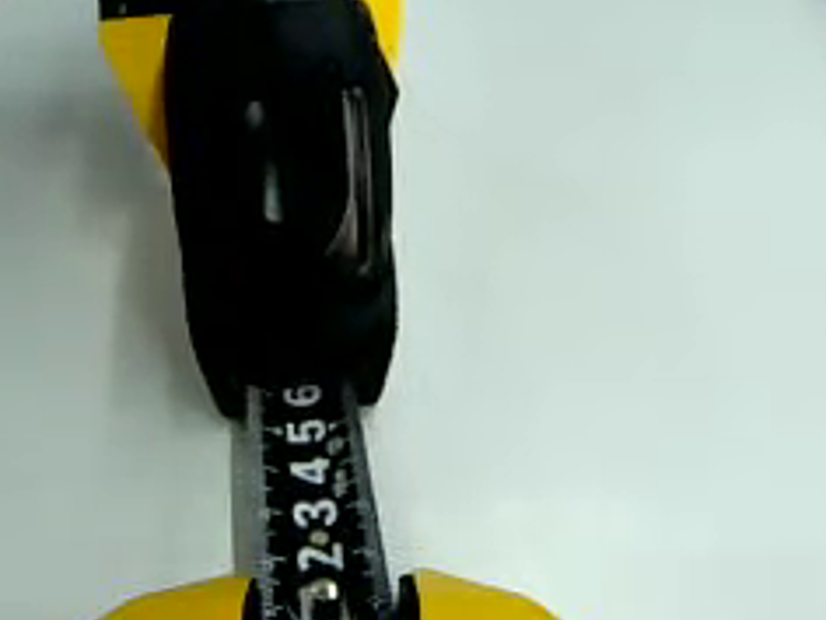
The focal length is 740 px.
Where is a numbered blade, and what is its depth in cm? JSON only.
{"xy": [313, 488], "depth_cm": 13.0}
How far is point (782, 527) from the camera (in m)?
0.13
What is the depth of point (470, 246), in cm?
21.1
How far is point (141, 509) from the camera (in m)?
0.14
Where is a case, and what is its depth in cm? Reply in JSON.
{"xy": [278, 176], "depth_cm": 14.0}
